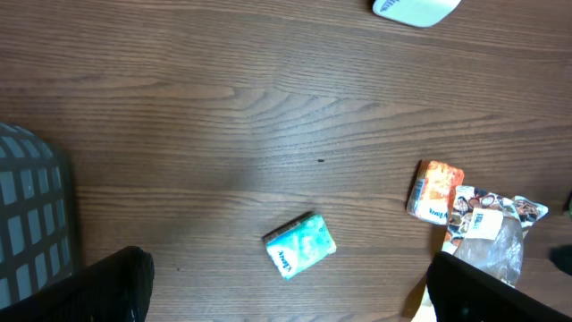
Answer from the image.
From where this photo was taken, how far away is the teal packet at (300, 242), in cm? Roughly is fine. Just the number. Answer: 34
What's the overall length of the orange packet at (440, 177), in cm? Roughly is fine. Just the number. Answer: 8
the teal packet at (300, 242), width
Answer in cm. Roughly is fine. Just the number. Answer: 7
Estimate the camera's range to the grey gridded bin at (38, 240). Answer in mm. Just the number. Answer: 231
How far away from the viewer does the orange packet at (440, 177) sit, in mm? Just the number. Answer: 369
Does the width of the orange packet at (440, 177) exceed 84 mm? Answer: no
